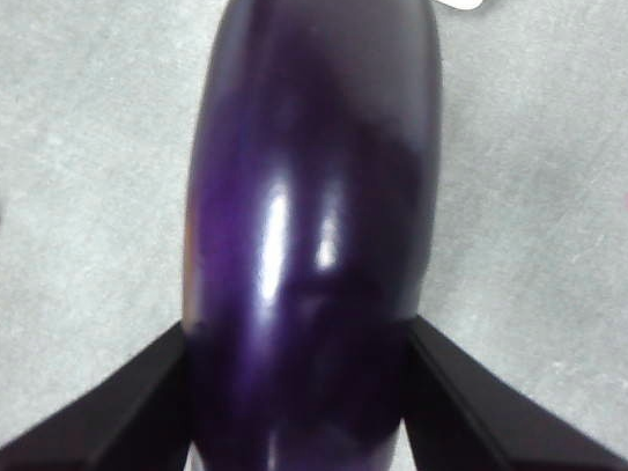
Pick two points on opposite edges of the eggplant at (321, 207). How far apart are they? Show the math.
True size ≈ 4.3 cm
Edge pixels: (188, 195), (432, 217)
Apparent size = √((432 - 188)² + (217 - 195)²) = 245 px
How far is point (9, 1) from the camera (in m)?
0.296
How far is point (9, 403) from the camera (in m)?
0.259
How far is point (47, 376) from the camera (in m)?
0.262
